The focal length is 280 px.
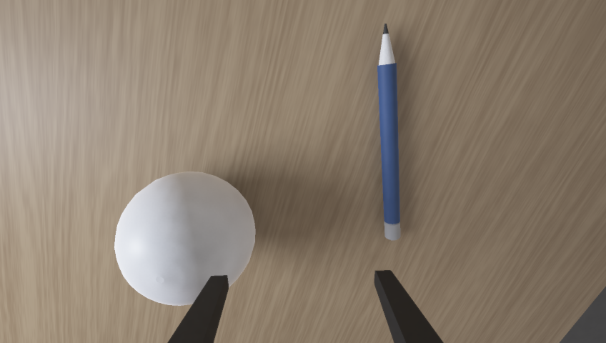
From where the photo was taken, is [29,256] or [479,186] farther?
[29,256]

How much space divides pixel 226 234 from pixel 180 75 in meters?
0.098

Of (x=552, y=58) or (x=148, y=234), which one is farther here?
(x=552, y=58)

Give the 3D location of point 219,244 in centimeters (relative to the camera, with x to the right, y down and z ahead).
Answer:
(-4.0, 3.4, 13.5)

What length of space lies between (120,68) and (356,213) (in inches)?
6.77

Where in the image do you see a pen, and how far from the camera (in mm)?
(389, 137), 168 mm

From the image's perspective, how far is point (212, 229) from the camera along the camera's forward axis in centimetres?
13.4

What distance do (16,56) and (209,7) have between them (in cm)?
11.8

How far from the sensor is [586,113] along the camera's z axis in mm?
171

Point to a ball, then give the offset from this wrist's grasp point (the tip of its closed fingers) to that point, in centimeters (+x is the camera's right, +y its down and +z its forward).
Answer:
(184, 236), offset (-5.3, -1.7, 0.5)

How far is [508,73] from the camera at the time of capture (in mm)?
164

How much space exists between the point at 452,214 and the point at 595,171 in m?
0.092

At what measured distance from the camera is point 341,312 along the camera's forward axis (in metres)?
0.227

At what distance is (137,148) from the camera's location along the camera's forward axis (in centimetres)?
18.3

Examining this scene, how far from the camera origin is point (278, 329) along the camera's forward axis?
0.770ft

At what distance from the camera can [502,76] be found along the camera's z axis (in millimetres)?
165

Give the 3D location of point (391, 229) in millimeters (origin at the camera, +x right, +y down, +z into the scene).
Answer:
(59, 38, 189)

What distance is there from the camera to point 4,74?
6.64 inches

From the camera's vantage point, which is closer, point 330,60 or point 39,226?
point 330,60
